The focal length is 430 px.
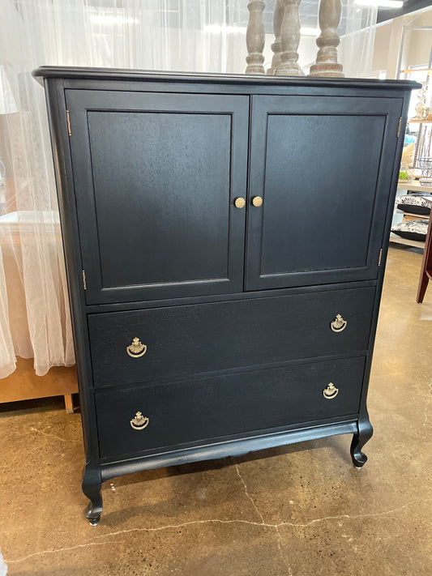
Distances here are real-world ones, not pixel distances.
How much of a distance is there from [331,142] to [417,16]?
6249 mm

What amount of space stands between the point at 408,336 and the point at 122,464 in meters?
2.01

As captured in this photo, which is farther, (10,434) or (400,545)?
(10,434)

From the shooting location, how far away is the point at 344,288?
1378 mm

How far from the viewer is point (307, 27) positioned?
180 cm

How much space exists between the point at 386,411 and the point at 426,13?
617cm

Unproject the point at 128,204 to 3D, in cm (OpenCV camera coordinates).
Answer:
(-23, -22, 110)

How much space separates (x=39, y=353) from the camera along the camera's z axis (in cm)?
170

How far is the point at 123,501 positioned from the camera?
57.7 inches

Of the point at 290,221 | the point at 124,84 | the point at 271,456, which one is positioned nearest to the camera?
the point at 124,84

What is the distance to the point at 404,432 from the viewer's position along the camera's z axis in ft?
6.02

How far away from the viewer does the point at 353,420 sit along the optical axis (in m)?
1.57

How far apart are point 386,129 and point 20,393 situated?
173cm

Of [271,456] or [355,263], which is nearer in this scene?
[355,263]

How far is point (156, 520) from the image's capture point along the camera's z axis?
139 cm

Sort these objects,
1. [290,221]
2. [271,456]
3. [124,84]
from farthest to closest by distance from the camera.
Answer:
[271,456]
[290,221]
[124,84]

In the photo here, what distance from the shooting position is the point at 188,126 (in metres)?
1.09

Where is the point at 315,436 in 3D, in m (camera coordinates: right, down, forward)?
(0.36, 0.53, 1.52)

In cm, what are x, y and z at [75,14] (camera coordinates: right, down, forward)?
(-50, -98, 152)

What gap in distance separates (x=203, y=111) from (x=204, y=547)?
126cm

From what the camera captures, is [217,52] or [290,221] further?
[217,52]

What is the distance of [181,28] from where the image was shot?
1.64 metres

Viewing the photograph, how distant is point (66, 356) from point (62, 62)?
3.69ft
